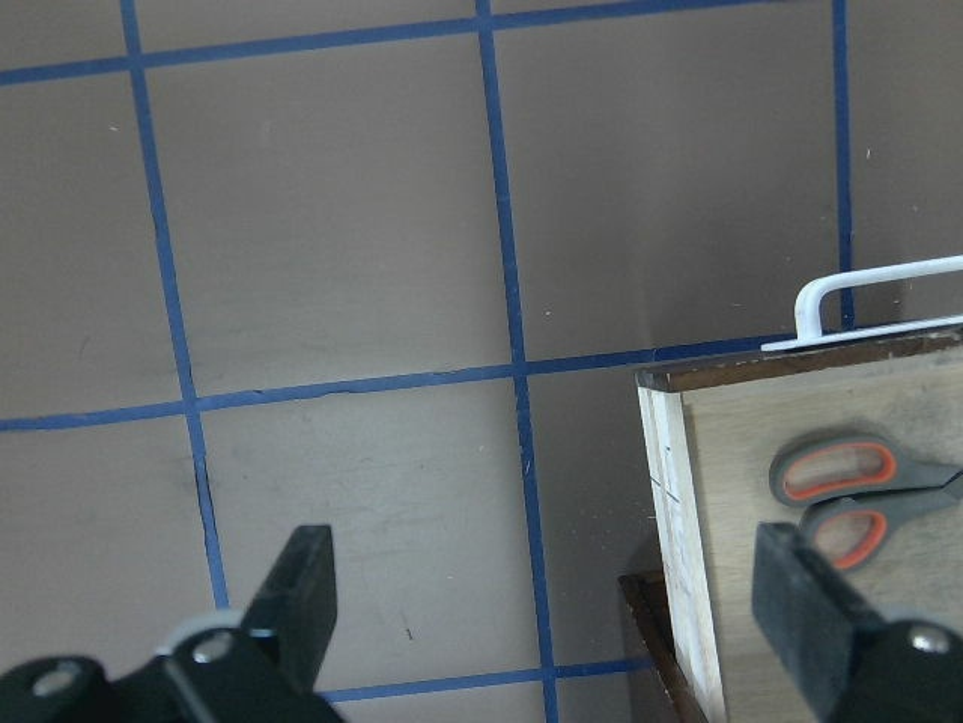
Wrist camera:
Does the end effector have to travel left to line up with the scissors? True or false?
False
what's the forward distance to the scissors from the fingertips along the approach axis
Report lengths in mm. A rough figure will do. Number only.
226
